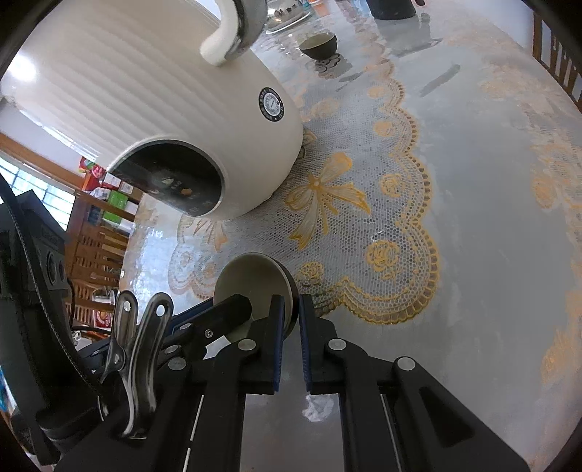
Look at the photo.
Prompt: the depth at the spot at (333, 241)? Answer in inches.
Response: 6.3

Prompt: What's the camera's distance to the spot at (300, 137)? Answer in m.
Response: 0.183

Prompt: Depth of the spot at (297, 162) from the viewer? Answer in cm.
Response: 20.4

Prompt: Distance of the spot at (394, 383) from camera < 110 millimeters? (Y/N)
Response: Y

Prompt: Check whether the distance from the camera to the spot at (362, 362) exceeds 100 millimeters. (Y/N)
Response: N

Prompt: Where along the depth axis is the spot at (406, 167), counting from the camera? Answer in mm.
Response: 146

